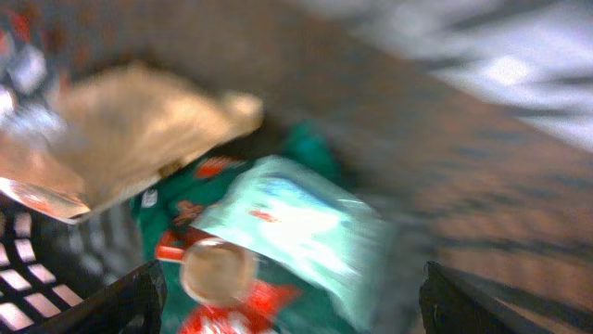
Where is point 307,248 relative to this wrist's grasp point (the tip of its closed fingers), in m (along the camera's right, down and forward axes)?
(0.011, 0.033, 0.152)

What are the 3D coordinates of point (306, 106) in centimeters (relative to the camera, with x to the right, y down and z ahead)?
(1.4, -6.9, 34.7)

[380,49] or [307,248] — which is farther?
[380,49]

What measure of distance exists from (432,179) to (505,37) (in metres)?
0.152

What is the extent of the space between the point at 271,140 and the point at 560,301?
0.336 m

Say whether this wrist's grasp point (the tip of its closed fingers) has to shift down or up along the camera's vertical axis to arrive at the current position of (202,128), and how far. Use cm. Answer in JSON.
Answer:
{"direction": "up", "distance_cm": 7.1}

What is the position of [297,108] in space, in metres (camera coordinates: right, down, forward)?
(0.005, -0.067, 0.348)

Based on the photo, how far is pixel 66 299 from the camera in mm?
275

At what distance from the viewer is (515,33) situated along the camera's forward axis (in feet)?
0.879

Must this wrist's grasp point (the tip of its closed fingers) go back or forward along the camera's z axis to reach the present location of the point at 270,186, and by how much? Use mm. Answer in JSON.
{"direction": "forward", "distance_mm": 163}

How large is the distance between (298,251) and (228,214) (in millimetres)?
65

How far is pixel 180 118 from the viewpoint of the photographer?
0.291m

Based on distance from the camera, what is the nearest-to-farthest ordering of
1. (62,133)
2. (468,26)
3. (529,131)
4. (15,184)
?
(15,184), (62,133), (468,26), (529,131)

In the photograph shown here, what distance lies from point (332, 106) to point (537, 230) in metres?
0.255

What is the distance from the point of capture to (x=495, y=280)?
30.5cm

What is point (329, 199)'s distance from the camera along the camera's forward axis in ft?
0.884

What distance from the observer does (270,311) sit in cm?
22.8

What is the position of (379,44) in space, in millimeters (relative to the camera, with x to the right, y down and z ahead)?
(98, -139, 342)

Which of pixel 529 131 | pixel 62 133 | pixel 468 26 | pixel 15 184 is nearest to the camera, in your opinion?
pixel 15 184

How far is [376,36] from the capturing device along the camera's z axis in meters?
0.340

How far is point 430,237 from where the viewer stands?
0.320 meters

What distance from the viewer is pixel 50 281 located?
283 mm

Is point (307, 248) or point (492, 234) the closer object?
point (307, 248)

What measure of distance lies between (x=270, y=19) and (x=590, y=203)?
40.9cm

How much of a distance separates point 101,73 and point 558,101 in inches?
20.55

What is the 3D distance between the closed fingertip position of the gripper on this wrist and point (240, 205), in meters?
0.160

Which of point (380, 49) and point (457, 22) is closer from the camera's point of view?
point (457, 22)
